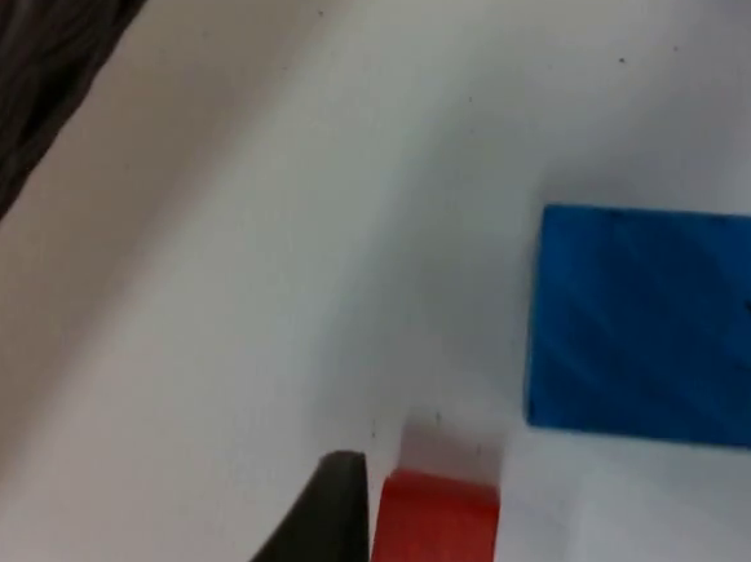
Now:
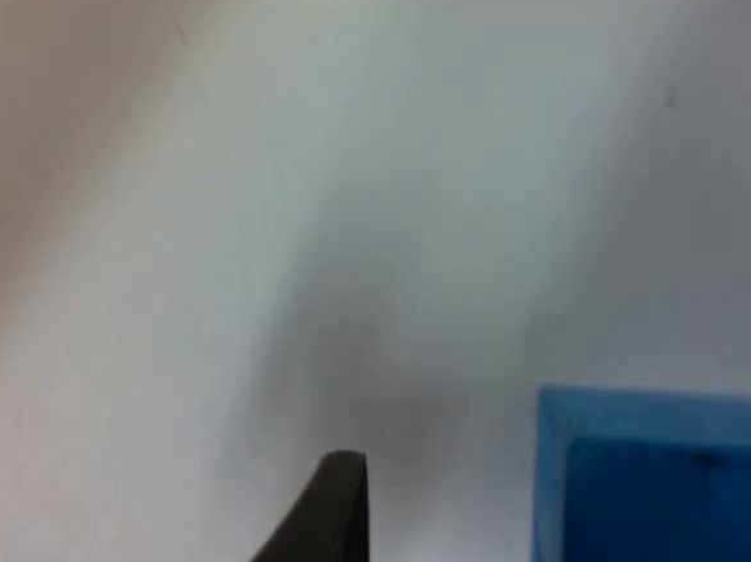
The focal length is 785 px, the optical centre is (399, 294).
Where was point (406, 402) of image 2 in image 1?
[446, 242]
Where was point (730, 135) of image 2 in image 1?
[654, 84]
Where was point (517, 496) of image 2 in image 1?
[514, 301]
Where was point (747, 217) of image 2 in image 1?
[663, 134]
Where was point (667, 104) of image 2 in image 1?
[616, 65]
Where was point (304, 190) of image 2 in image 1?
[387, 111]
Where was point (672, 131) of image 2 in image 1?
[619, 81]
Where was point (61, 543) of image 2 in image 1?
[223, 324]
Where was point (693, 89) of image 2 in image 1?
[632, 57]
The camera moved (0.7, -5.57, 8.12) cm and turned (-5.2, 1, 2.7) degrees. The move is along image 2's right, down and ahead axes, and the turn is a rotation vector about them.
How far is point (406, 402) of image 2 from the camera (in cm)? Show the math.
Match in image 1: (446, 242)
Lens distortion: small
Without the rotation = (446, 242) rotated by (5.2, -1, -2.7) degrees = (428, 168)
Disparity in y = 168 − 402 = -234 px
Pixels from centre = 168 − 294 = -126 px
Depth = (focal length × move down − pixels from centre × move ahead) ÷ disparity = (785 × (-5.57) − (-126) × 8.12) ÷ (-234) = (-4372.45 − (-1023.12)) ÷ (-234) = -3349.33 ÷ (-234) = 14.3 cm
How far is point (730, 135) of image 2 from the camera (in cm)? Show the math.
Match in image 1: (654, 84)
Lens distortion: small
Without the rotation = (654, 84) rotated by (5.2, -1, -2.7) degrees = (634, -5)
Disparity in y = -5 − 135 = -140 px
Pixels from centre = -5 − 294 = -299 px
Depth = (focal length × move down − pixels from centre × move ahead) ÷ disparity = (785 × (-5.57) − (-299) × 8.12) ÷ (-140) = (-4372.45 − (-2427.88)) ÷ (-140) = -1944.57 ÷ (-140) = 13.9 cm
